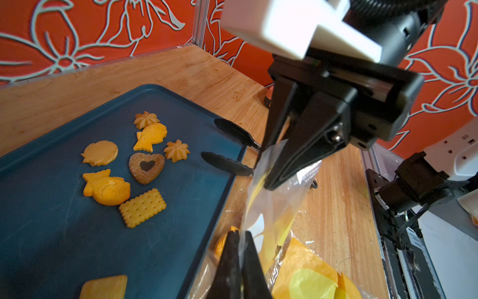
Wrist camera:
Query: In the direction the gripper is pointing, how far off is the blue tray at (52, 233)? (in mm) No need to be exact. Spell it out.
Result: fifty-nine millimetres
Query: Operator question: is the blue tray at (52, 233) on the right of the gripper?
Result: no
